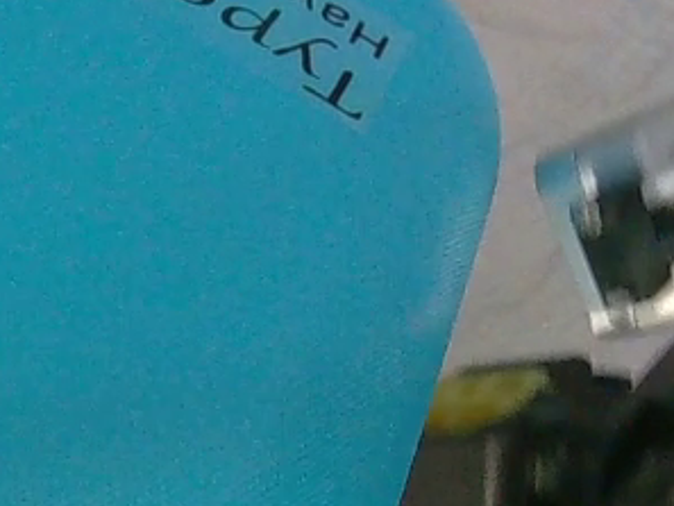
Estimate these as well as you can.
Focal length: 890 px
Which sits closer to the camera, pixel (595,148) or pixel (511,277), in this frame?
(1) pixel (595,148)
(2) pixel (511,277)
1

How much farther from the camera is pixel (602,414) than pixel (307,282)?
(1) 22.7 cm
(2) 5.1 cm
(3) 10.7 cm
2

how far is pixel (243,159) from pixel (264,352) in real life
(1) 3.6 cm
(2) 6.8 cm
1

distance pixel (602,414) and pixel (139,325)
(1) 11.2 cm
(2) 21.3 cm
1

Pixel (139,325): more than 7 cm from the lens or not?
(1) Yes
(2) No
1

